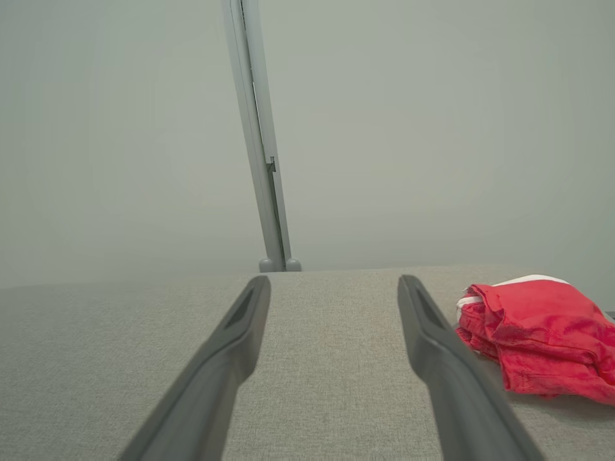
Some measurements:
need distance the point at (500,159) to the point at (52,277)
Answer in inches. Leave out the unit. 48.5
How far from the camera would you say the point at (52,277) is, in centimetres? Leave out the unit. 94.5
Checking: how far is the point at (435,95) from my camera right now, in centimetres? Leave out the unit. 64.9
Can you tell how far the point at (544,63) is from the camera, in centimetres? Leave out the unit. 59.5
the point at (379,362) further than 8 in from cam yes
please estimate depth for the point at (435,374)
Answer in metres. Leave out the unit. 0.075
